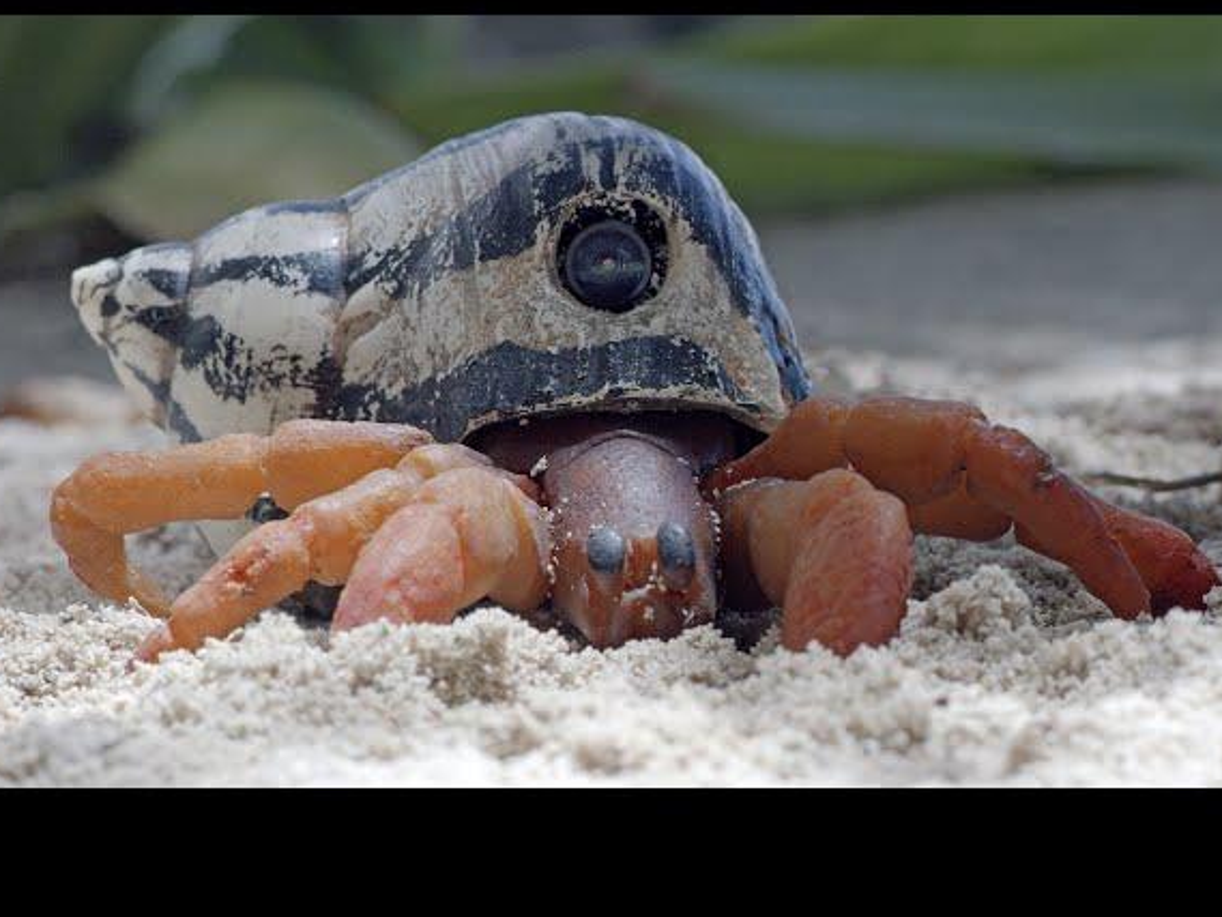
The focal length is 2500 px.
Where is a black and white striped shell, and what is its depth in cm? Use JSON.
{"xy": [454, 295], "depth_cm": 35.4}
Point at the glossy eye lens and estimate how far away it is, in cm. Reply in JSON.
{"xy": [608, 265], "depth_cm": 34.8}
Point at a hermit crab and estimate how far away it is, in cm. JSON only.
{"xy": [542, 415], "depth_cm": 35.1}
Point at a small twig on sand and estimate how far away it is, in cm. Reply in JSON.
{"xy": [1199, 482], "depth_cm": 39.2}
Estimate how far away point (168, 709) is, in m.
0.29
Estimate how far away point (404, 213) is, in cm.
36.5
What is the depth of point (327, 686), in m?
0.29
